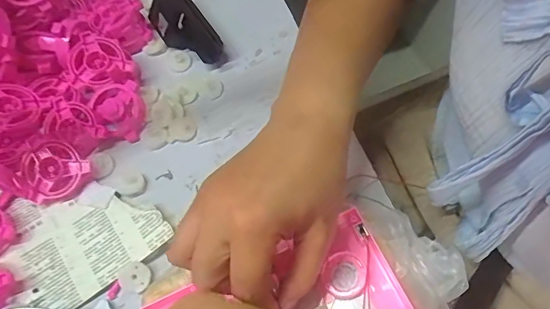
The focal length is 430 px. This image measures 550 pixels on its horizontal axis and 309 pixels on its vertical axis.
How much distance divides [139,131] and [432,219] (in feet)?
0.939

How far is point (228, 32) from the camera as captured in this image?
0.461m

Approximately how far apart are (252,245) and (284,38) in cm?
28.8

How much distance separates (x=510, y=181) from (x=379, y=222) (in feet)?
0.320

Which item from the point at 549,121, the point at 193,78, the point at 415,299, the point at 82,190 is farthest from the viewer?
the point at 193,78

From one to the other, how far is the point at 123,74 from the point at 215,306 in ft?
0.911

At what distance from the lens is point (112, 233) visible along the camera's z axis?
14.16 inches

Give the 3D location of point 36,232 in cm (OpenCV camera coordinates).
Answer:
(-19.3, 6.6, 37.6)

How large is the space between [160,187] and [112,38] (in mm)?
159

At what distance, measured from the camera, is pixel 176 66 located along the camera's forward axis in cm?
44.9

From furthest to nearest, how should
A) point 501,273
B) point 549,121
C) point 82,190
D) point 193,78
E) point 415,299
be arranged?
1. point 193,78
2. point 82,190
3. point 501,273
4. point 415,299
5. point 549,121

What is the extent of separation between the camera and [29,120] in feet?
1.323

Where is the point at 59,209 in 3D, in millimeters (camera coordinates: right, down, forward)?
(-178, 48, 382)

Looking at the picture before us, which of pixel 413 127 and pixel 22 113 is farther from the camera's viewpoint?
pixel 413 127

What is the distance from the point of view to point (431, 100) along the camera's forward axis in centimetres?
49.5

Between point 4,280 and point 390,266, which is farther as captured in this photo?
point 4,280

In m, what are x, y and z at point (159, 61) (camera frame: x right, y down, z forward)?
(-0.112, -0.090, 0.456)

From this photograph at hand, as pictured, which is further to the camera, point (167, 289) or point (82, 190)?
point (82, 190)

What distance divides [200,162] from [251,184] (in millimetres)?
165

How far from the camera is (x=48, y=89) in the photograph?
43.1 cm

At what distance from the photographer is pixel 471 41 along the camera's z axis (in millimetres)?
283

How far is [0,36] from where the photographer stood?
39.0 centimetres

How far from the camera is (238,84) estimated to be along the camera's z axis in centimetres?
43.4
